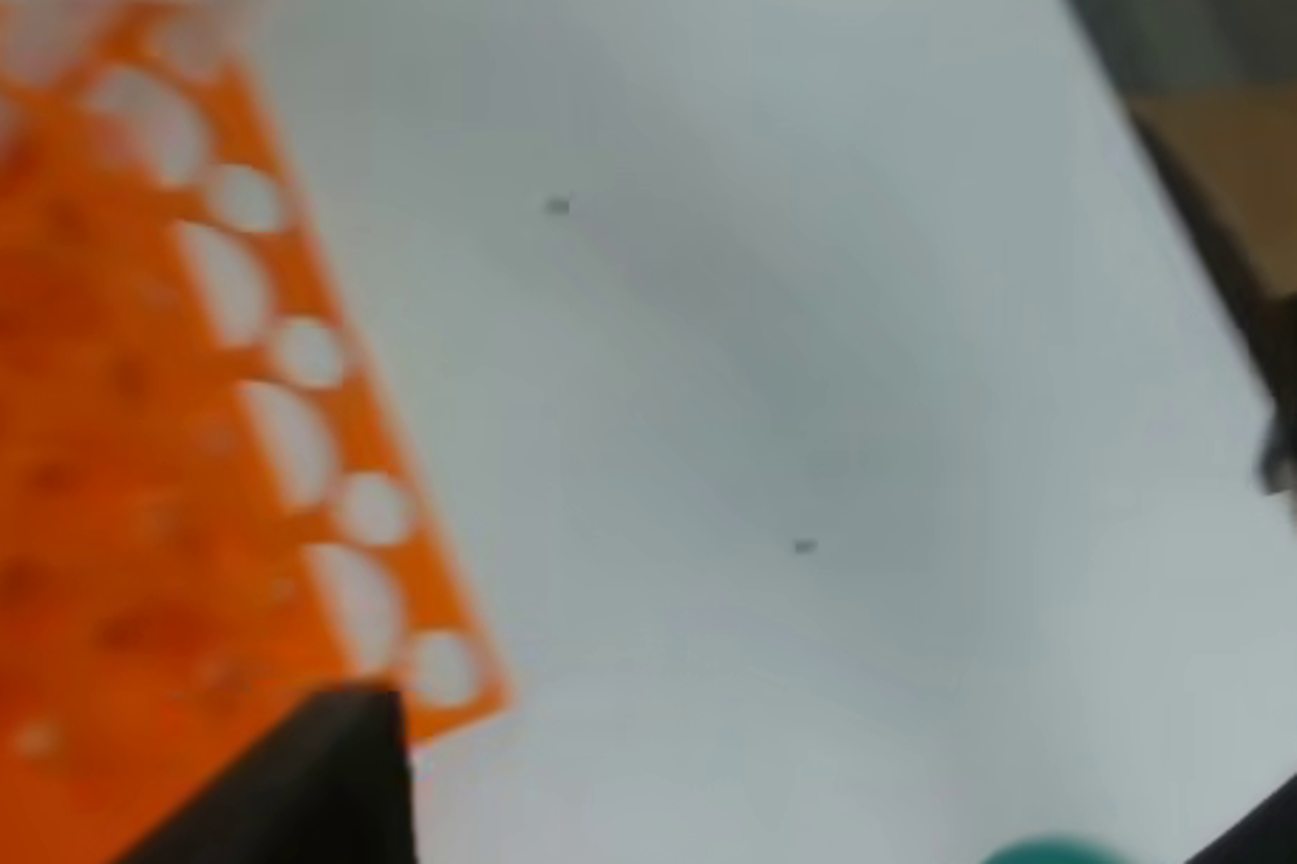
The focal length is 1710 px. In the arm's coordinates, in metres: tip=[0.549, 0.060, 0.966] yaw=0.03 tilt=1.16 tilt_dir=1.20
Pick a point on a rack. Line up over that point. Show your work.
Rack: pixel (89, 403)
Where the gripper would land: below the image
Gap right in the image ≈ -0.003 m
Gap up in the image ≈ 0.137 m
Image right, in the arm's axes = (cos(yaw), sin(yaw)) = (cos(0.03), sin(0.03)) = (1.000, 0.030)
Image up, in the arm's axes = (-sin(yaw), cos(yaw)) = (-0.030, 1.000)
Move = gap right * image right + gap up * image up = -0.003 * (1.000, 0.030) + 0.137 * (-0.030, 1.000) = (-0.007, 0.137) m
Goal = tip + move = (0.549, 0.060) + (-0.007, 0.137) = (0.542, 0.197) m
Length of the move = sqrt((-0.007)^2 + 0.137^2) = 0.137 m
Lined up to begin with (within 0.02 m)? 0.137 >= 0.02, so no
